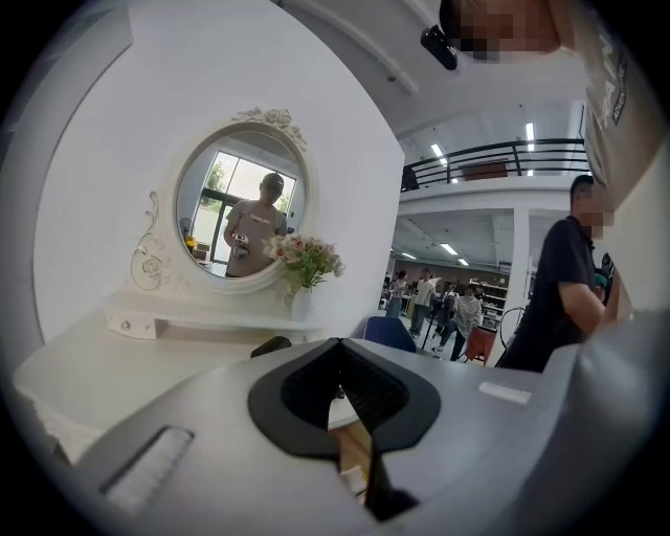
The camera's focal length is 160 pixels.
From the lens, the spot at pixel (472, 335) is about 203.5cm away.
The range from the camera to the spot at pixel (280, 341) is 41.7cm.
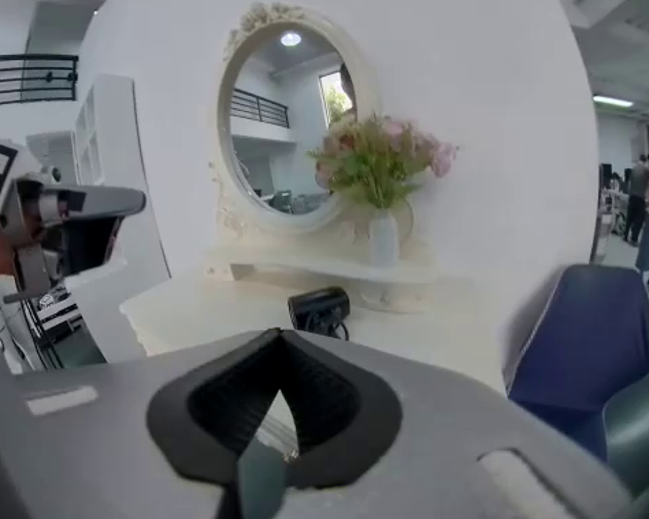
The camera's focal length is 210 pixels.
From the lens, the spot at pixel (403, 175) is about 37.2cm away.
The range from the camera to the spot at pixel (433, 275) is 42.6cm.
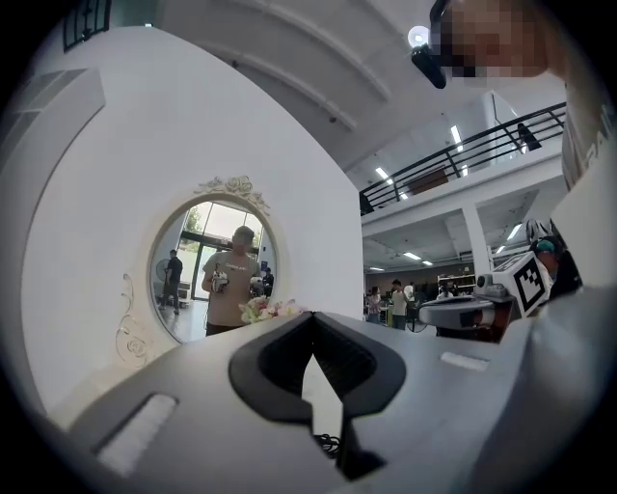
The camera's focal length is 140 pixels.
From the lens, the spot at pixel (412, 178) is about 270.8cm away.
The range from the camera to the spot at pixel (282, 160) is 69.5cm.
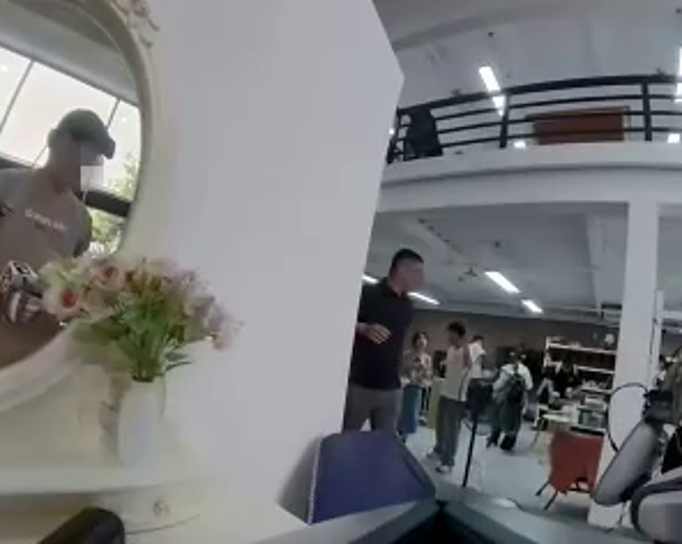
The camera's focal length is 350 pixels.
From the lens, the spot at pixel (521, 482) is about 264.7cm away.
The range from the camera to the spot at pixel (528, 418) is 407.7cm.
